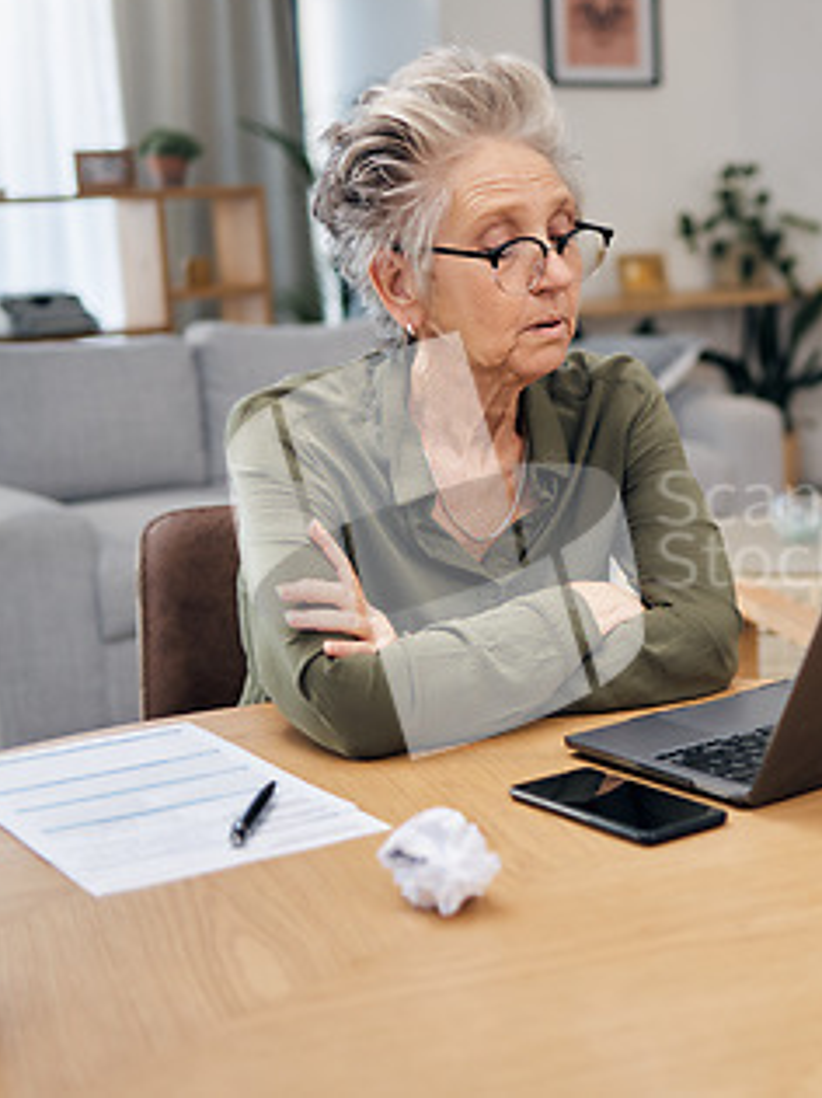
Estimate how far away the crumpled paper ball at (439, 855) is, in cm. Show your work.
Edge pixels: (408, 819), (468, 904)
Real size across the line of sight ≈ 6.0 cm
Size in pixels = sqrt((468 - 408)^2 + (904 - 819)^2) = 104 px
Focal length ≈ 1940 px
Depth = focal length * real size / size in pixels = 1940 * 6.0 / 104 = 111.9 cm
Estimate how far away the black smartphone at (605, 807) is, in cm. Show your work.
Edge pixels: (510, 790), (726, 818)
Real size across the line of sight ≈ 14.5 cm
Size in pixels = sqrt((726 - 510)^2 + (818 - 790)^2) = 218 px
Depth = focal length * real size / size in pixels = 1940 * 14.5 / 218 = 129.0 cm
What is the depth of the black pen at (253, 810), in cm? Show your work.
Edge pixels: (275, 780), (232, 847)
Real size across the line of sight ≈ 5.2 cm
Size in pixels = sqrt((275 - 232)^2 + (847 - 780)^2) = 80 px
Depth = focal length * real size / size in pixels = 1940 * 5.2 / 80 = 126.1 cm
